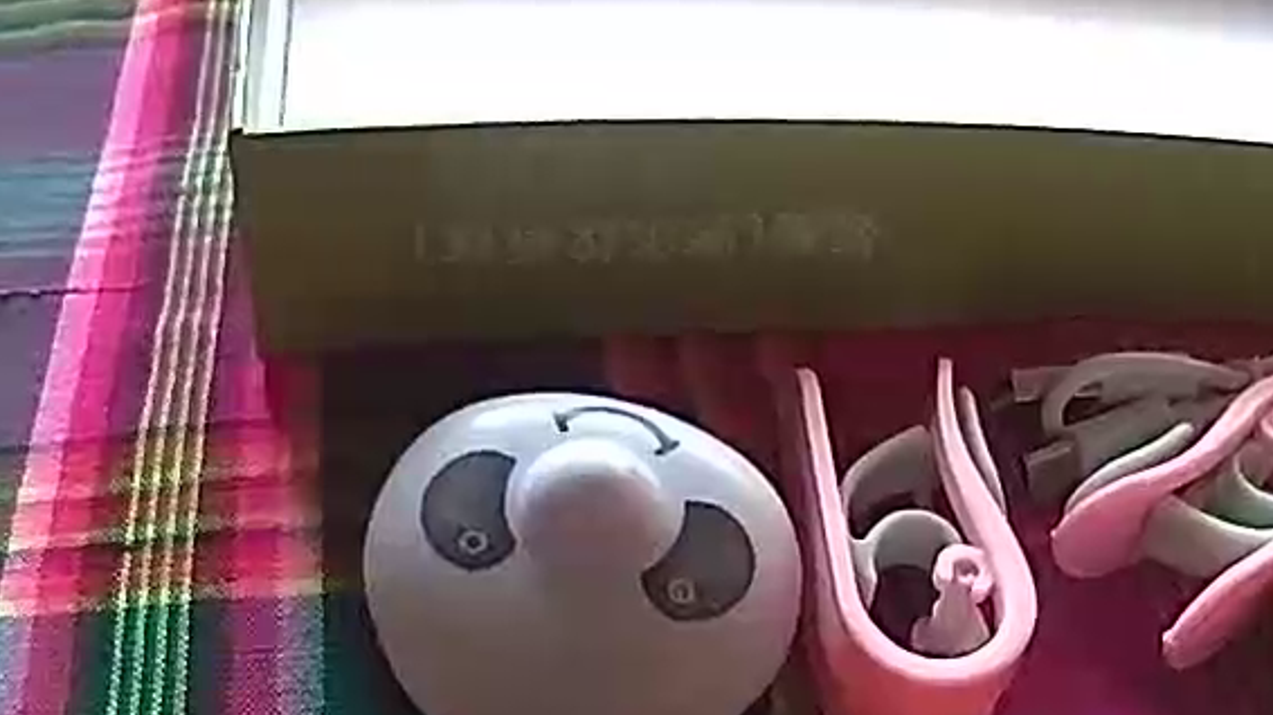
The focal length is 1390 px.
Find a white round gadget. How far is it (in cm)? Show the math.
Pixel: (588, 583)
Edges: (368, 534), (791, 640)
Apparent size = √((791 - 368)² + (640 - 534)²) = 436 px
Physical size ≈ 4.5 cm
Depth = focal length · physical size / apparent size = 1390 · 4.5 / 436 = 14.3 cm
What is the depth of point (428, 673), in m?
0.139
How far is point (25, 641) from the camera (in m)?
0.147
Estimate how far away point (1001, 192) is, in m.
0.171
